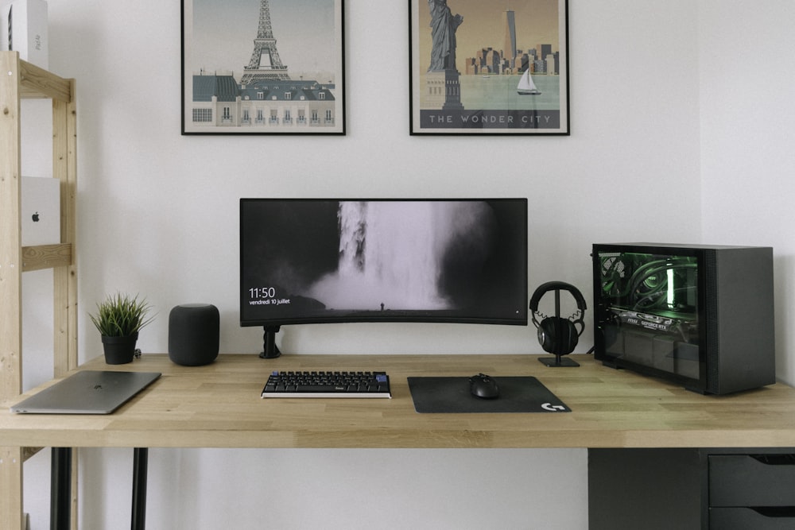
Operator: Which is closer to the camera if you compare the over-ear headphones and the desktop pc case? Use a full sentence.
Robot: Measured from the camera, the closer of the over-ear headphones and the desktop pc case is the desktop pc case.
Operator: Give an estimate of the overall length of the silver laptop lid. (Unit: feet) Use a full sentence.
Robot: Lengthwise, the silver laptop lid comes in at around 1.2 ft.
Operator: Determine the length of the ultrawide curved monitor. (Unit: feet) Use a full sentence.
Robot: In the real world, the longest dimension of the ultrawide curved monitor is about 2.6 ft.
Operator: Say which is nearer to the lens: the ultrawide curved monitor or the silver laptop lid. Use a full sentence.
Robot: Of the ultrawide curved monitor and the silver laptop lid, nearest the camera position is the silver laptop lid.
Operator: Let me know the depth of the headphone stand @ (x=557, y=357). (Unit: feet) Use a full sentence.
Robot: The z-distance from the camera to the headphone stand @ (x=557, y=357) is 5.7 ft.
